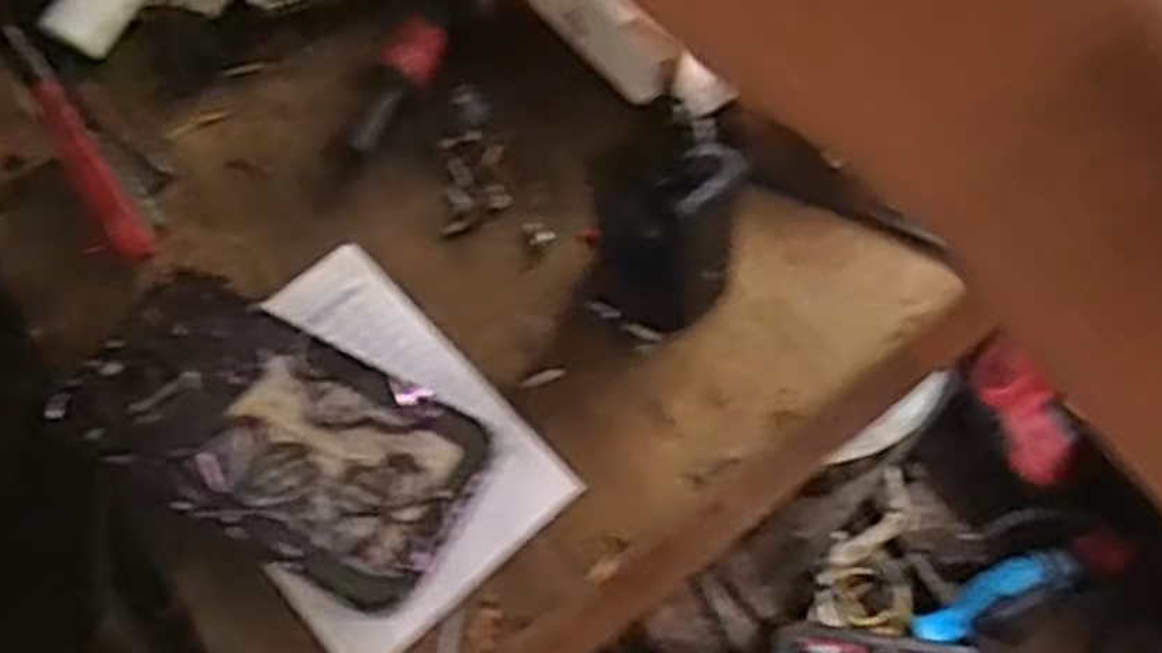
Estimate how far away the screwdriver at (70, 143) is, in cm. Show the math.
Edges: (2, 31), (145, 260)
Actual size across the line of sight ~ 11.8 cm
Size in the image = sqrt((145 - 2)**2 + (260 - 31)**2) = 270 px
Focal length ~ 1120 px
Distance from the camera = focal length * actual size / size in the image = 1120 * 11.8 / 270 = 48.9 cm
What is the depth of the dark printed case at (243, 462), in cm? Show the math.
Edges: (101, 345), (448, 537)
Actual size across the line of sight ~ 15.1 cm
Size in the image = sqrt((448 - 101)**2 + (537 - 345)**2) = 397 px
Distance from the camera = focal length * actual size / size in the image = 1120 * 15.1 / 397 = 42.6 cm
